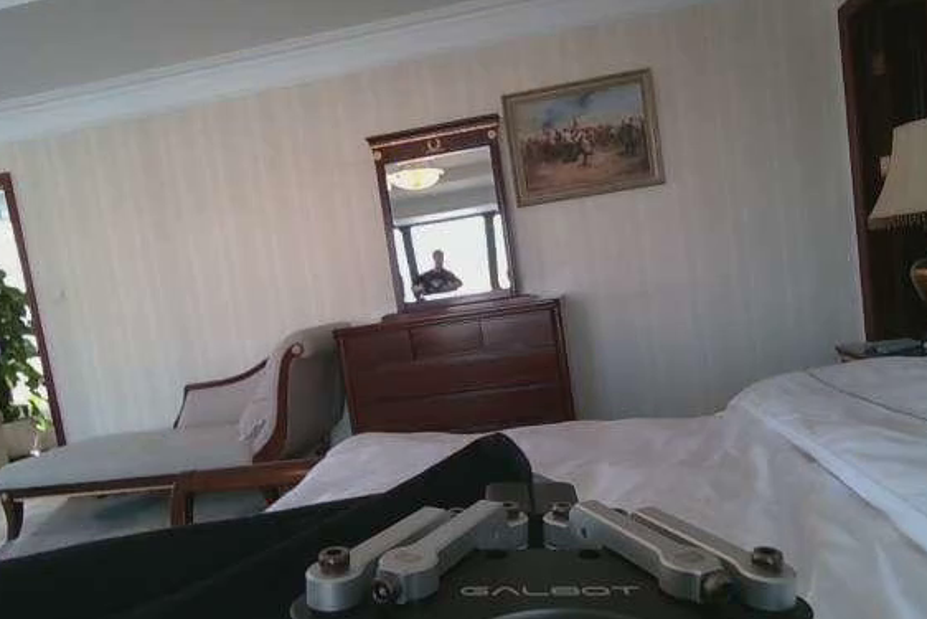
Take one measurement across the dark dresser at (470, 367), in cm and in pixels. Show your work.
Real span ~ 113.1 cm
Endpoints: (345, 384), (564, 356)
Apparent span = sqrt((564 - 345)**2 + (384 - 356)**2) = 221 px
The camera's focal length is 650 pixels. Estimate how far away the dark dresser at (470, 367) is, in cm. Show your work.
Distance = focal length * real span / apparent span = 650 * 113.1 / 221 = 332.6 cm
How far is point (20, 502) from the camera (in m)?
3.424
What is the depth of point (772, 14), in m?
3.279
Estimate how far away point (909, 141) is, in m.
2.091
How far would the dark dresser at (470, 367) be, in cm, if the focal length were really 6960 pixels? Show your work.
Distance = focal length * real span / apparent span = 6960 * 113.1 / 221 = 3561.9 cm
